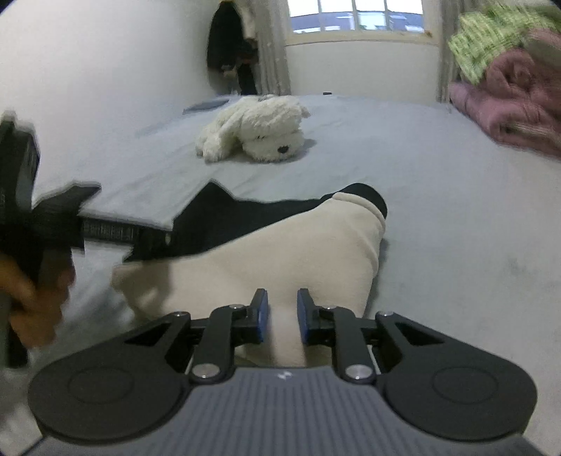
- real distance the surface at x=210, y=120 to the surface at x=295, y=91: 175 cm.
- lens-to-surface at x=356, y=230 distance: 20 cm.
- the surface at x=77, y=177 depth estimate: 66 cm.
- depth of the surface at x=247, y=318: 10 cm.
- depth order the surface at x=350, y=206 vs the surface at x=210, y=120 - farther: The surface at x=210, y=120.
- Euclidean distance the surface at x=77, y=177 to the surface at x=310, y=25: 246 cm.
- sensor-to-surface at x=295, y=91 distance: 235 cm.
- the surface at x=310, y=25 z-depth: 195 cm.
